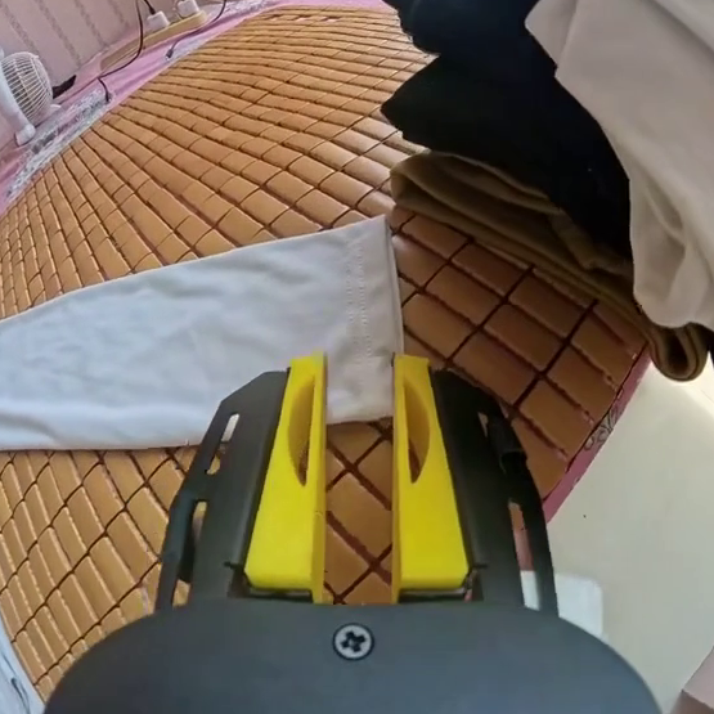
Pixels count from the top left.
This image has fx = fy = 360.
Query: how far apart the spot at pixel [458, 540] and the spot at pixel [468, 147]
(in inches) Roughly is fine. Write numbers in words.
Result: Seven inches
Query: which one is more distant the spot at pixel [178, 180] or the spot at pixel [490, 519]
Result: The spot at pixel [178, 180]
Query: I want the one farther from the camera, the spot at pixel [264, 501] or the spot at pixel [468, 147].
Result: The spot at pixel [468, 147]
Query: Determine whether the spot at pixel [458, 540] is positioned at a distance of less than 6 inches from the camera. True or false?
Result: True
